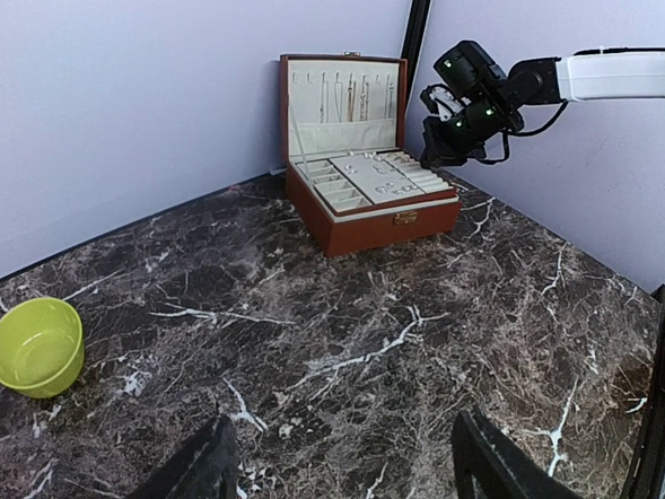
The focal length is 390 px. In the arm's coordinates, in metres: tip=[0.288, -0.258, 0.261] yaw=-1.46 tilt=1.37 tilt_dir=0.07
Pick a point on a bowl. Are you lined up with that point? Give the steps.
Bowl: at (36, 346)
Where the gripper would land if it went straight down: below the picture
Offset right in the picture ≈ -0.297 m
Offset up in the picture ≈ 0.143 m
Picture right, in the arm's axes = (cos(yaw), sin(yaw)) = (cos(-1.46), sin(-1.46)) = (0.111, -0.994)
Picture up, in the arm's axes = (-sin(yaw), cos(yaw)) = (0.994, 0.111)
Move = offset right * picture right + offset up * picture up = -0.297 * (0.111, -0.994) + 0.143 * (0.994, 0.111) = (0.109, 0.311) m
Target = tip + move = (0.288, -0.258) + (0.109, 0.311) = (0.397, 0.053) m
Length of the move = sqrt(0.109^2 + 0.311^2) = 0.330 m
Lined up (within 0.02 m)? 0.330 >= 0.02, so no
